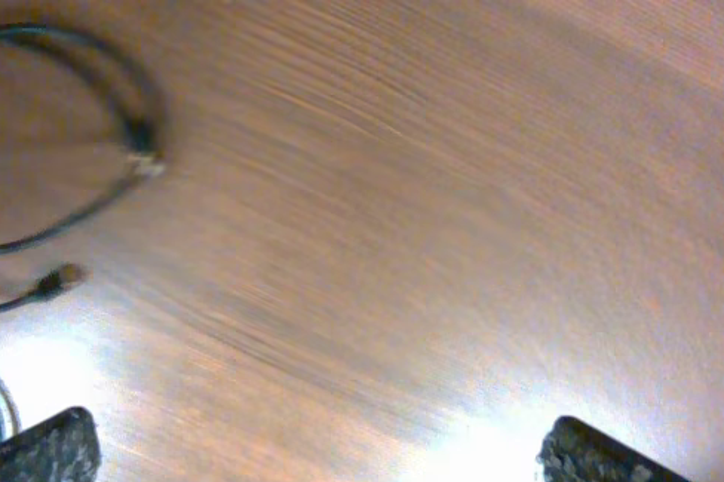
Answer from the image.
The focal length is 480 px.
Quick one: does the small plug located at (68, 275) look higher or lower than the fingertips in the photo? higher
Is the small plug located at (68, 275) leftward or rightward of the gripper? left
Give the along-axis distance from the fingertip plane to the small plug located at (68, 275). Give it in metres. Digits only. 0.217
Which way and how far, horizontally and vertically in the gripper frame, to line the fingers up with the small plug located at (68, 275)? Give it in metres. left by 0.177; down by 0.075
